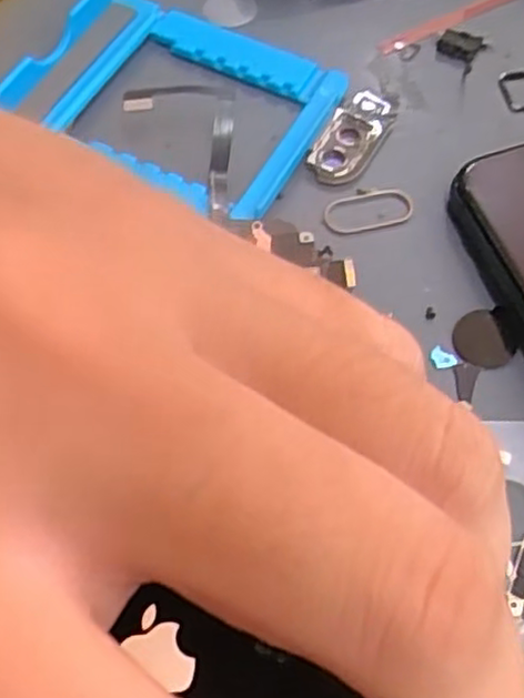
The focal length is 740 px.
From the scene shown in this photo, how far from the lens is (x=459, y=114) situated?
0.225m

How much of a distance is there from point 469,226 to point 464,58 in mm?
67

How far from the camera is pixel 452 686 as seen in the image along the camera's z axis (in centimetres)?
7.3

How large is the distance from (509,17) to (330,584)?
227 mm

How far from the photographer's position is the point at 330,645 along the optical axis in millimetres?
71

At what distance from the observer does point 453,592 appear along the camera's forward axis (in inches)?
2.83

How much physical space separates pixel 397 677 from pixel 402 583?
0.010m

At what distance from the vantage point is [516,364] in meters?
0.183

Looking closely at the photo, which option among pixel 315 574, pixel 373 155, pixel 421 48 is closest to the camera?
pixel 315 574

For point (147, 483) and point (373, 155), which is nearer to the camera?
point (147, 483)

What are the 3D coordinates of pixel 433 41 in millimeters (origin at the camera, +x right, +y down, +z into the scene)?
(53, -94, 237)

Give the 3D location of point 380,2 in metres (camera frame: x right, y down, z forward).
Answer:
(0.038, -0.109, 0.246)

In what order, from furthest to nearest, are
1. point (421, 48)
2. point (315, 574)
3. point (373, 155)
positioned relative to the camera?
point (421, 48) > point (373, 155) > point (315, 574)

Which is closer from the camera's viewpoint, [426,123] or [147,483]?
[147,483]

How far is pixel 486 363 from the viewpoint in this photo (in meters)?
0.183

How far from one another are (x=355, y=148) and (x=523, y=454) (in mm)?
98

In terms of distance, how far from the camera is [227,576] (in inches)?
2.79

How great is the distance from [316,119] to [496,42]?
0.220 feet

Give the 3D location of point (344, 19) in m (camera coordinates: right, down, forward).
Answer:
(0.026, -0.103, 0.243)

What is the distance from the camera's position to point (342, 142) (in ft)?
0.706

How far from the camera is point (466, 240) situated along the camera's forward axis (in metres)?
0.199

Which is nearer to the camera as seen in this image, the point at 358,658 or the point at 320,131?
the point at 358,658
